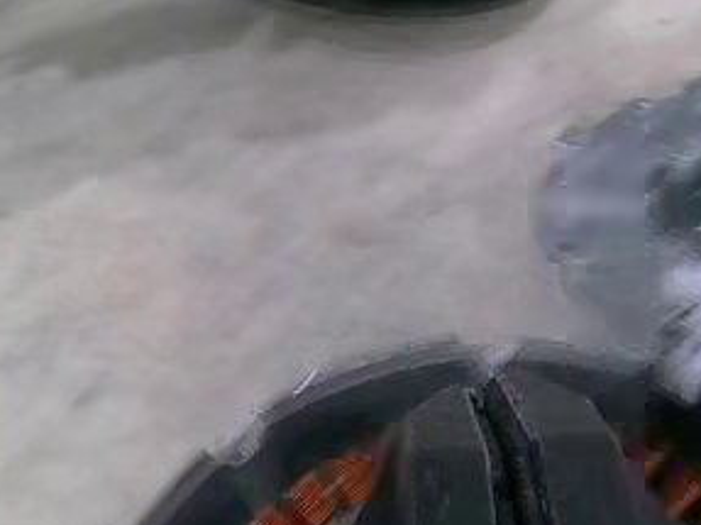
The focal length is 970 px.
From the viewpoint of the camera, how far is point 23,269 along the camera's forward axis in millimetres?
194

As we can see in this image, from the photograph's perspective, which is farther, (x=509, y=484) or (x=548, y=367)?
(x=548, y=367)

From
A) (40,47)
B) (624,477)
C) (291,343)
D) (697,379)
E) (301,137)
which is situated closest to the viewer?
(624,477)

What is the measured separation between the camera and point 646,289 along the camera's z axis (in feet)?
0.405

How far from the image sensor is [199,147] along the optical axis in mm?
209

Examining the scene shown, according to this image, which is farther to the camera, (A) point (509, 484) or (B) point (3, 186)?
(B) point (3, 186)

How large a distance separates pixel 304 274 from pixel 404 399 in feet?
0.186

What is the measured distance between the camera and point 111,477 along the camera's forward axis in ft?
0.504

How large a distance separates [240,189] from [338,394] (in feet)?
0.270

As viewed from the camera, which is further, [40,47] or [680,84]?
[40,47]

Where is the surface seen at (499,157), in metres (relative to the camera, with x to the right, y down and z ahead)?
(0.029, -0.020, 0.186)

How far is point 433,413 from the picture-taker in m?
0.088

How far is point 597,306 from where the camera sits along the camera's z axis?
0.124 metres

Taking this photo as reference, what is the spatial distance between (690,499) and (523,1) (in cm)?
14.0

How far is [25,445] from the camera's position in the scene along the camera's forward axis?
0.162 metres

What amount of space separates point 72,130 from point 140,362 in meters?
0.076

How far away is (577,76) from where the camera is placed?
0.649 ft

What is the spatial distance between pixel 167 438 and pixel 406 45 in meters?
0.107

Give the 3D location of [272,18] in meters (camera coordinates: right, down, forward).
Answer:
(-0.018, -0.058, 0.238)

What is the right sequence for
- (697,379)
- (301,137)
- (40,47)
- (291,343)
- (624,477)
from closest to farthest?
1. (624,477)
2. (697,379)
3. (291,343)
4. (301,137)
5. (40,47)

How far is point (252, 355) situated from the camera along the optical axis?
165 mm

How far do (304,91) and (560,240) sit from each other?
0.096 metres

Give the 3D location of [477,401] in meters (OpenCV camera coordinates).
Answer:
(0.013, 0.014, 0.096)
